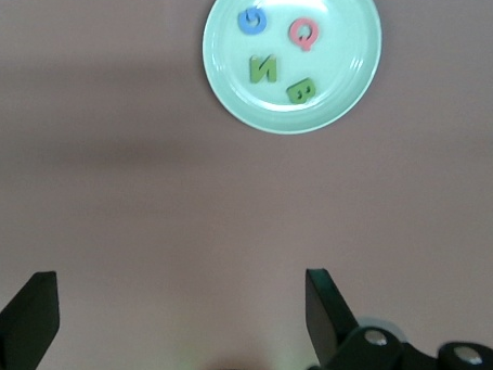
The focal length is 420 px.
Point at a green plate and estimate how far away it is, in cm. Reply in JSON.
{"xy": [292, 41], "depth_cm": 48.5}
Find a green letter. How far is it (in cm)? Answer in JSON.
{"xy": [299, 92], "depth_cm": 50.0}
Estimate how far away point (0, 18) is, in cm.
49.1
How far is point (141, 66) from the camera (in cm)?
50.2
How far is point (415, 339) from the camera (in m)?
0.591
